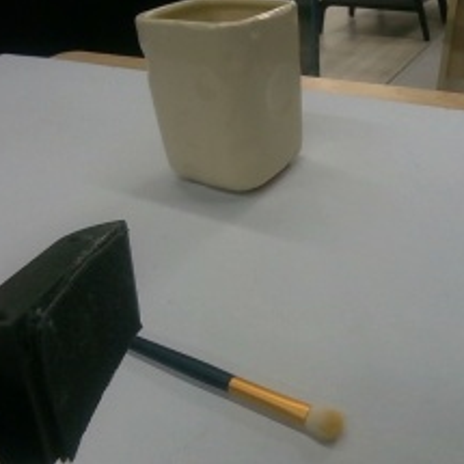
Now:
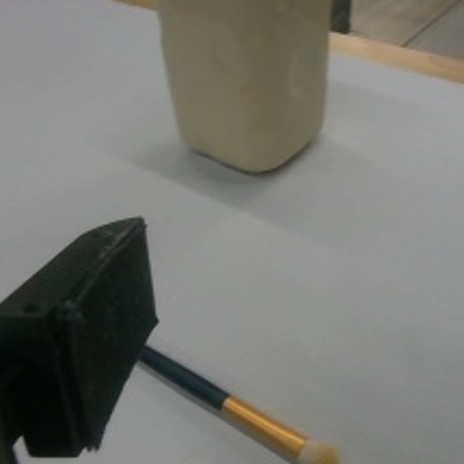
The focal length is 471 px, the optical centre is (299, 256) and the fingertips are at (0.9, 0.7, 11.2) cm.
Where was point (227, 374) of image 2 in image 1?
[230, 360]
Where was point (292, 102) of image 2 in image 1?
[270, 122]
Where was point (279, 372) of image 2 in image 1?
[280, 354]
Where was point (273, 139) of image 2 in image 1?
[255, 157]
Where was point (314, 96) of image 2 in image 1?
[291, 117]
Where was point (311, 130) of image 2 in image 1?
[291, 151]
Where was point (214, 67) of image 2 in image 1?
[198, 95]
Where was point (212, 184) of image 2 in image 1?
[202, 204]
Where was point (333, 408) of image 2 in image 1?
[334, 380]
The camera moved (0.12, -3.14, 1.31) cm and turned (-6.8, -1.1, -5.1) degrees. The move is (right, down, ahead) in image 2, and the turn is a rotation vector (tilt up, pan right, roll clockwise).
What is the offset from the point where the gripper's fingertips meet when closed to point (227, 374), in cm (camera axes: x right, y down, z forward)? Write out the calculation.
Same point in image 1: (230, 360)
Lens distortion: small
With the camera's turn undone = (230, 360) rotated by (6.8, 1.1, 5.1) degrees = (234, 297)
Shift in y = 297 - 374 = -77 px
Pixels from centre = 297 - 256 = 41 px
Depth = (focal length * move down - pixels from centre * move ahead) / shift = (471 * (-3.14) - 41 * 1.31) / (-77) = (-1478.94 - 53.71) / (-77) = -1532.65 / (-77) = 19.9 cm
Right of the camera = (x - centre x) * depth / focal length = (227 - 299) * 19.9 / 471 = -3.0 cm
Down from the camera = (y - centre y) * depth / focal length = (374 - 256) * 19.9 / 471 = 5.0 cm
Offset = (right, down, depth) - fingertips = (-3.0, 5.0, 19.9) - (0.9, 0.7, 11.2) = (-3.9, 4.3, 8.7) cm
Between the fingers? no
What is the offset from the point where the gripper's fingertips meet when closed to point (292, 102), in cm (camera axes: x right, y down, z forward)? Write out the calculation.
Same point in image 1: (270, 122)
Lens distortion: small
With the camera's turn undone = (270, 122) rotated by (6.8, 1.1, 5.1) degrees = (293, 58)
Shift in y = 58 - 102 = -44 px
Pixels from centre = 58 - 256 = -198 px
Depth = (focal length * move down - pixels from centre * move ahead) / shift = (471 * (-3.14) - (-198) * 1.31) / (-44) = (-1478.94 - (-259.38)) / (-44) = -1219.56 / (-44) = 27.7 cm
Right of the camera = (x - centre x) * depth / focal length = (292 - 299) * 27.7 / 471 = -0.4 cm
Down from the camera = (y - centre y) * depth / focal length = (102 - 256) * 27.7 / 471 = -9.1 cm
Offset = (right, down, depth) - fingertips = (-0.4, -9.1, 27.7) - (0.9, 0.7, 11.2) = (-1.3, -9.8, 16.5) cm
Between the fingers? no
